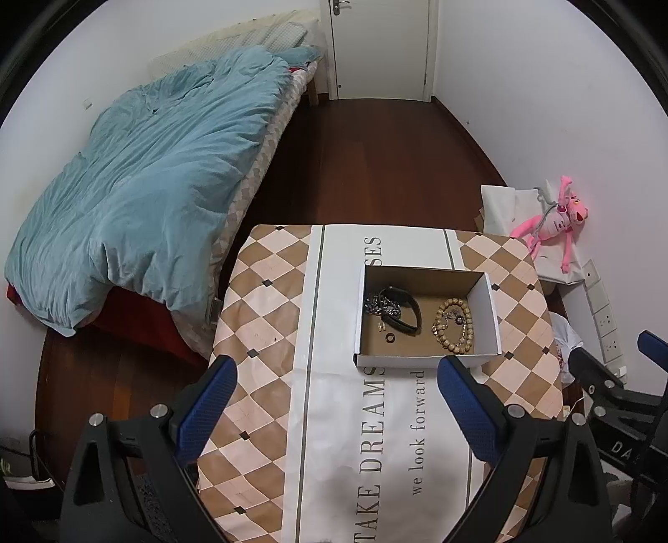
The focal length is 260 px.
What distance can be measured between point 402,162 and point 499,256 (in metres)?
1.096

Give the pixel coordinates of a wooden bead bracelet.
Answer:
[453, 326]

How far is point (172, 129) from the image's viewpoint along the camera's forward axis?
2.002ft

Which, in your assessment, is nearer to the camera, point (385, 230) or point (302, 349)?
point (302, 349)

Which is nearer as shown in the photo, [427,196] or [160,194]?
[160,194]

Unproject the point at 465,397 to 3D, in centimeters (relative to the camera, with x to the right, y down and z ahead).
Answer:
(5.0, 4.4, 8.3)

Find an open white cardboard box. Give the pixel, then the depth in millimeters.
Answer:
(489, 309), 296 millimeters

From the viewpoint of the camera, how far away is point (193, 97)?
36.58 inches

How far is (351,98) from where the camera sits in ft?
6.200

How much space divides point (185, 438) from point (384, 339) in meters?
0.317

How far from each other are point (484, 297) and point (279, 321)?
0.301m

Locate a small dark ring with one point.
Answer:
(390,337)

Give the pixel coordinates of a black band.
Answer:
(403, 311)

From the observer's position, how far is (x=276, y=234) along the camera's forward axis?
0.471 m

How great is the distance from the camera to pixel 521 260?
0.406 metres

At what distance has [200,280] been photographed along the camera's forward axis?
38.8cm

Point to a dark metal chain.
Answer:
(378, 305)

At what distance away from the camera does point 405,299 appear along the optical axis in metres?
0.367

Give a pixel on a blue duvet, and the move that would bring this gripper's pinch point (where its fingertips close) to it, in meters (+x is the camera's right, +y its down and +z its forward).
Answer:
[159, 176], offset (-0.327, -0.235, 0.233)

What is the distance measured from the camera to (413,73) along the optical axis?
1.599 m

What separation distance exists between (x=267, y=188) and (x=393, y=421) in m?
1.234

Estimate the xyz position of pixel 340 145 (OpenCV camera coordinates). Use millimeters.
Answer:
(30, -855, 1425)
